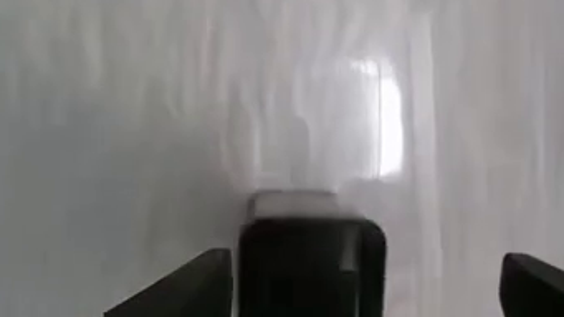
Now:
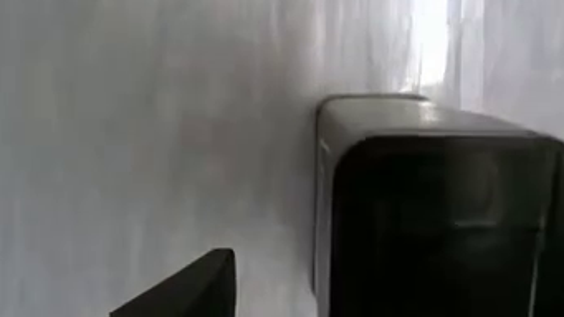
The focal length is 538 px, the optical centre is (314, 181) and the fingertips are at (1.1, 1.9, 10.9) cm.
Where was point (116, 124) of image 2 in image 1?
[100, 215]
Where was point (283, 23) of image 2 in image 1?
[230, 137]
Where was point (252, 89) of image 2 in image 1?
[205, 187]
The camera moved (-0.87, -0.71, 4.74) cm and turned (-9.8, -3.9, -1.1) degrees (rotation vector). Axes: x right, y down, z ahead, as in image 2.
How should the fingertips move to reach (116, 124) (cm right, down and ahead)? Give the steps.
Same point in image 1: (100, 215)
Lens distortion: small
With the camera's turn undone = (100, 215) rotated by (9.8, 3.9, 1.1) degrees = (141, 119)
Disparity in x = 141 - 116 = 25 px
Pixels from centre = 141 - 314 = -173 px
Depth = (focal length * move right - pixels from centre * move ahead) / disparity = (538 * (-0.87) - (-173) * 4.74) / 25 = (-468.06 - (-820.02)) / 25 = 351.96 / 25 = 14.1 cm
Right of the camera = (x - centre x) * depth / focal length = (116 - 314) * 14.1 / 538 = -5.2 cm
Down from the camera = (y - centre y) * depth / focal length = (124 - 181) * 14.1 / 538 = -1.5 cm
Offset = (right, down, depth) - fingertips = (-5.2, -1.5, 14.1) - (1.1, 1.9, 10.9) = (-6.3, -3.4, 3.2) cm
Between the fingers? no
